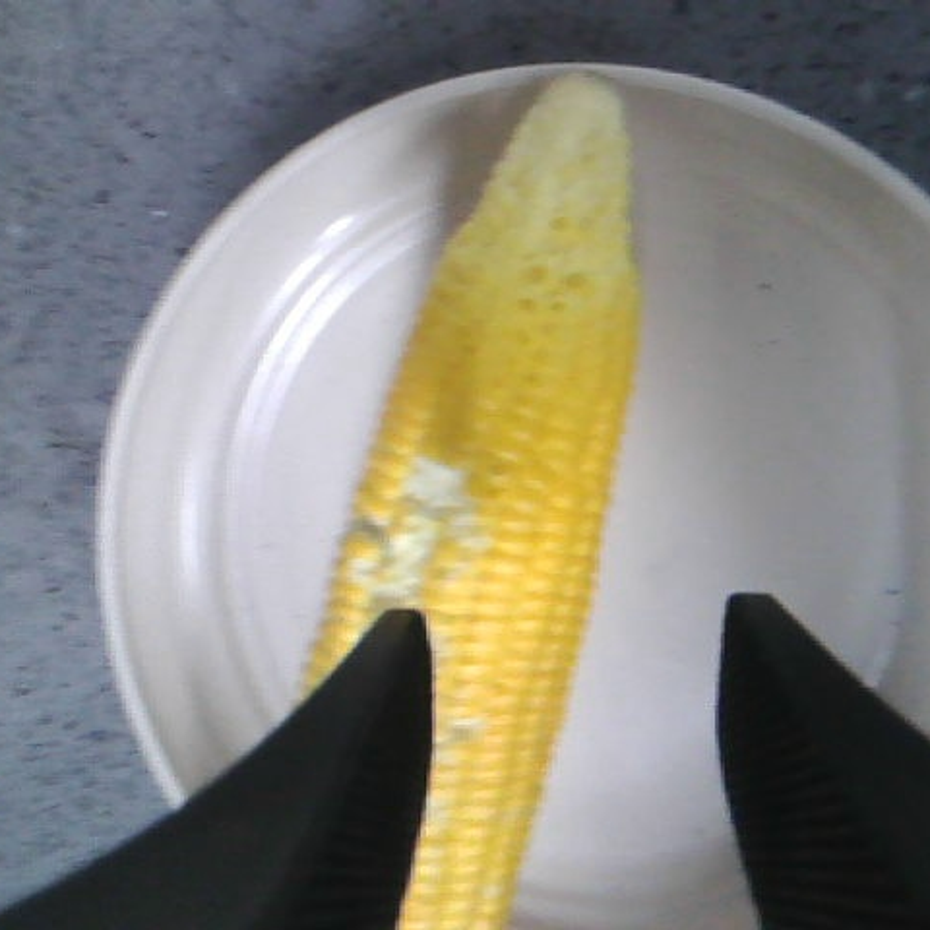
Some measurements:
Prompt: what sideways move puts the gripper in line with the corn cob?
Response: Left 1.1 centimeters.

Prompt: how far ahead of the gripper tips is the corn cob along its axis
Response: 4.7 centimeters.

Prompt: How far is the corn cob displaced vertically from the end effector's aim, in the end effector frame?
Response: Up 0.1 centimeters.

